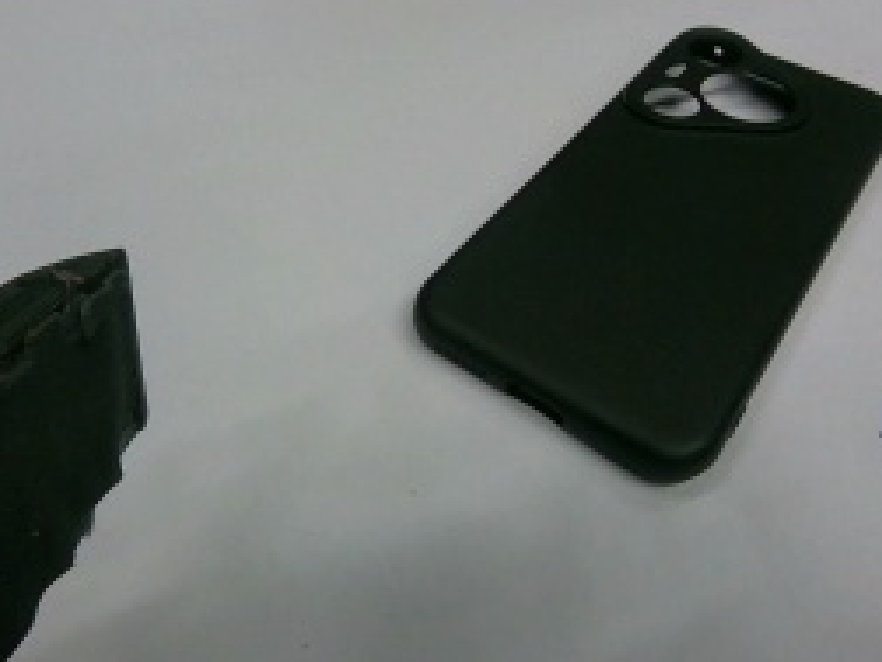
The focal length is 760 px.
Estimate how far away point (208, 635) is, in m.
0.140
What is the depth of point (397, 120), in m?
0.249
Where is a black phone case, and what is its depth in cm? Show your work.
Position in the image: (610, 302)
Edges: (555, 159), (796, 309)
Apparent size = sqrt((796 - 555)^2 + (309 - 159)^2) = 284 px
Real size ≈ 7.5 cm
Depth = focal length * real size / apparent size = 760 * 7.5 / 284 = 20.1 cm
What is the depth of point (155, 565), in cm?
14.9
